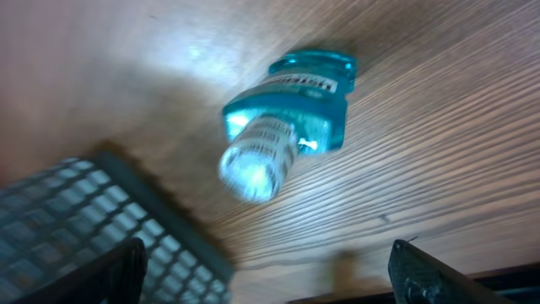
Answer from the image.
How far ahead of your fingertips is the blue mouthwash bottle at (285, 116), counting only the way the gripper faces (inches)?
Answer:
2.8in
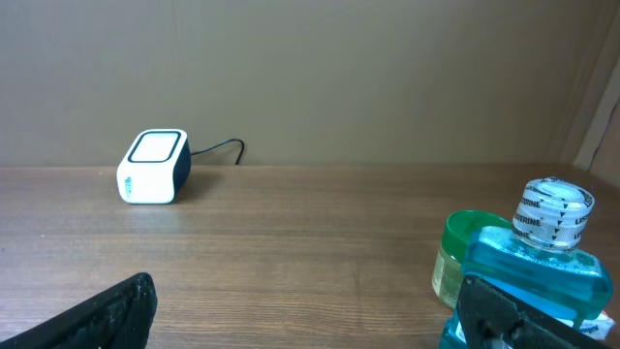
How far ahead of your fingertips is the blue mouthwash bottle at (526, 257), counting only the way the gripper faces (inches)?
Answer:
3.1in
